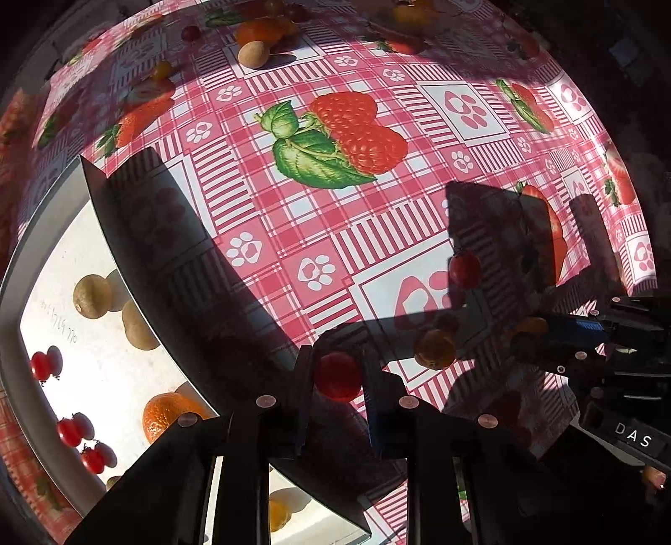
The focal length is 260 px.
Q: depth from camera for the point at column 267, row 159
Give it in mm. Reply in plain English.
A: It's 136 mm away.
Q: Compute the depth of the point at column 401, row 479 in camera coordinates. Give it in mm. Reply in plain English.
A: Looks like 130 mm.
Q: how far away is the point at column 277, row 280 from the camera in this shot
Give it in mm. Reply in plain English.
A: That's 131 mm.
Q: Find the depth of the point at column 292, row 170. Give it in mm. Reply in plain English.
A: Roughly 137 mm.
Q: If you measured from the camera, would the point at column 399, row 195 or the point at column 242, row 387 be closer? Reply in plain English.
A: The point at column 242, row 387 is the nearer one.
